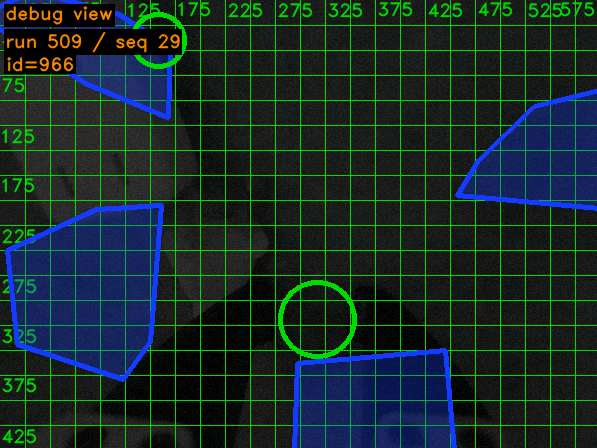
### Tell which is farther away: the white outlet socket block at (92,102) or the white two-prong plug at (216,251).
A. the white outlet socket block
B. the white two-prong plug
B

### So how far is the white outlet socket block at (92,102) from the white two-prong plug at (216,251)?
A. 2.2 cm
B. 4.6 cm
B

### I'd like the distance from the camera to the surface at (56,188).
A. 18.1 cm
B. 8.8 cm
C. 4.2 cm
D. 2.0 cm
B

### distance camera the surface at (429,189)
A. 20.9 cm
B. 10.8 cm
B

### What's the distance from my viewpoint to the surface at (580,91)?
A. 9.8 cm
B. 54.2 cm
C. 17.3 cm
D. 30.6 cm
A

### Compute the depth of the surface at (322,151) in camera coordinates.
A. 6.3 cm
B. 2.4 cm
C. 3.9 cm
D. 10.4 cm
D

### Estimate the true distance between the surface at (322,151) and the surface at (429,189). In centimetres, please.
2.9 cm.

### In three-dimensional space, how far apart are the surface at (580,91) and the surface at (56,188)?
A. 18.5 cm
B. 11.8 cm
B

